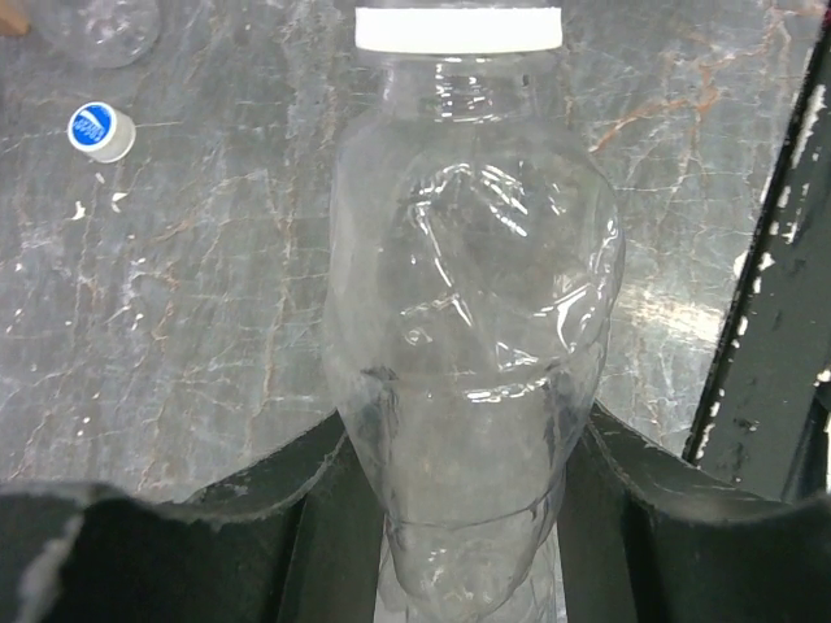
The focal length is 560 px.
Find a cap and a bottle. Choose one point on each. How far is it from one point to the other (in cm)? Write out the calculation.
Cap: pixel (99, 126), depth ~ 30.6 cm
Bottle: pixel (103, 31), depth ~ 32.8 cm
Gap across the image ~ 6.5 cm
Depth gap = 32.8 - 30.6 = 2.2 cm
Straight-line distance = sqrt(gap across the image**2 + depth gap**2) = sqrt(6.5**2 + 2.2**2) = 6.9 cm
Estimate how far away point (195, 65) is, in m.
0.323
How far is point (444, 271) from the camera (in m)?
0.077
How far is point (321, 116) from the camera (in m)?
0.307
